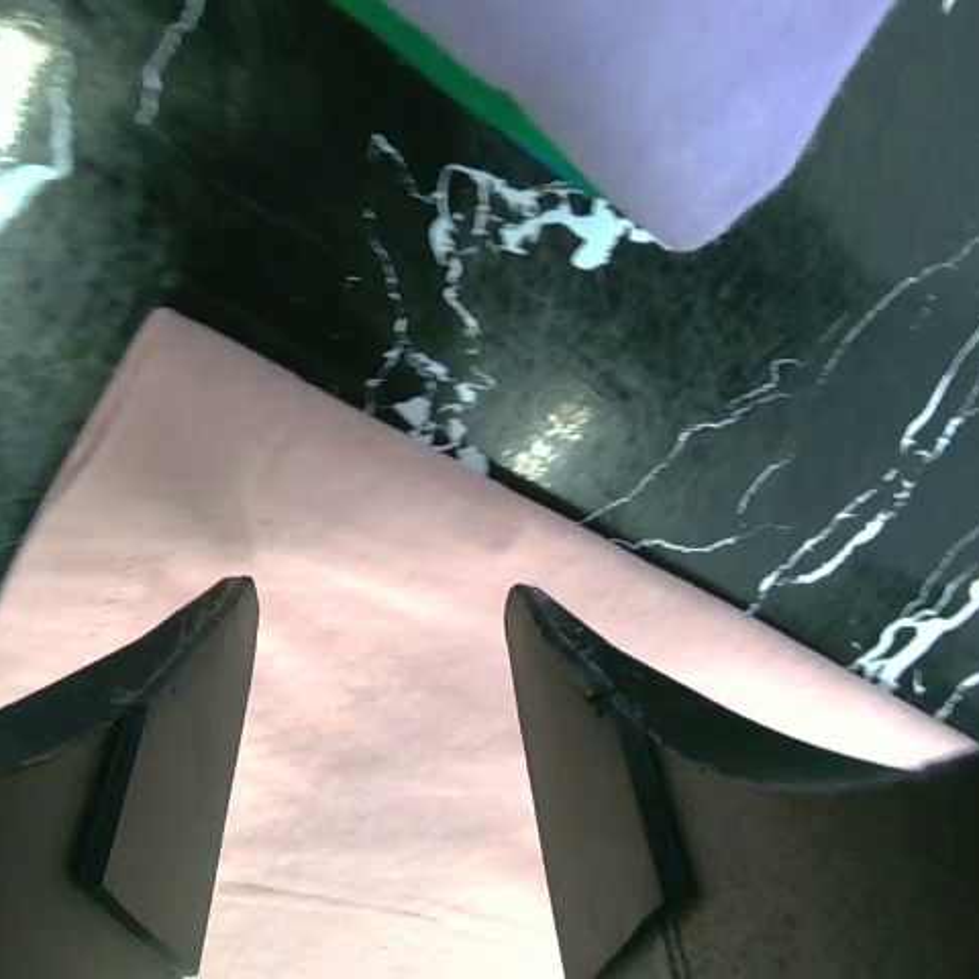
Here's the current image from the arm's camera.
**How far would my fingertips travel in a straight line to get to the lavender t-shirt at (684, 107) in inches? A rough figure will do. Number only.**
4

**From the camera, how far is the cloth at (380, 857) in inches? A rough figure will do. Number only.**
9

